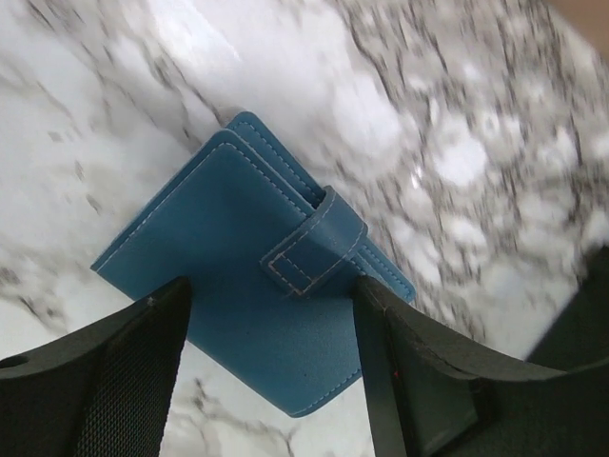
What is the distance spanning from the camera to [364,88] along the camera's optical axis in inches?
6.09

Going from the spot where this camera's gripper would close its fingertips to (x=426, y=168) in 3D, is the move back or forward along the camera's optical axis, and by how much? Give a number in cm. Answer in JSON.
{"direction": "forward", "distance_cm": 2.0}

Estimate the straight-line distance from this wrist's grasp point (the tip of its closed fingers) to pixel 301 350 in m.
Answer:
0.028

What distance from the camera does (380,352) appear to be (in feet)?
0.353

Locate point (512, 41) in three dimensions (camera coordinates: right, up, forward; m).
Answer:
(0.079, 0.072, 0.160)

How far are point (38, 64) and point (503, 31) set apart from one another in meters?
0.166

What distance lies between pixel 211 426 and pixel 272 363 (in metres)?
0.060

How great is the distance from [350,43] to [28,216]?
13.2cm

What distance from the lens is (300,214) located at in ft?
0.433

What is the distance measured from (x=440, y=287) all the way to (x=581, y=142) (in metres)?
0.086

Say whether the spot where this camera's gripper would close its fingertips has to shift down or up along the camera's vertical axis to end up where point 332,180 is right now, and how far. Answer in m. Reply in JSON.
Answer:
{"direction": "up", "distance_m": 0.039}

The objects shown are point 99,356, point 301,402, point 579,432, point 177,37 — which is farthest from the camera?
point 301,402

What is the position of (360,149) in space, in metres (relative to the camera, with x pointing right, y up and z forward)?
(0.021, 0.031, 0.161)

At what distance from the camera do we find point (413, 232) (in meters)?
0.176

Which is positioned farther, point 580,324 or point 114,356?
point 580,324

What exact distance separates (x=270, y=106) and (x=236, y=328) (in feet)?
0.268

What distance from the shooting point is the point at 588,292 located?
0.197 m

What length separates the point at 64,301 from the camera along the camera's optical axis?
0.514 feet

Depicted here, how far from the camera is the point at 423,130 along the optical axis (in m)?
0.164

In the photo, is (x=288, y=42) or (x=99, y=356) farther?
(x=288, y=42)

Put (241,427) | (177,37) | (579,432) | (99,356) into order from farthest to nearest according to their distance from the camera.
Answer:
(241,427) → (177,37) → (99,356) → (579,432)

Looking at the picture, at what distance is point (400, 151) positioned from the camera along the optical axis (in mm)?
165

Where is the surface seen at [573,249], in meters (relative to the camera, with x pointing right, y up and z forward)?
(0.125, -0.010, 0.194)

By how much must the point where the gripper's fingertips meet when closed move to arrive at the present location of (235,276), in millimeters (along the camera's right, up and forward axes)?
(-11, 4, -9)

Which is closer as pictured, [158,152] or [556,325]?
[158,152]

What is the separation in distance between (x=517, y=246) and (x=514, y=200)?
0.072 feet

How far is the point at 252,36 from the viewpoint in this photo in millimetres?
142
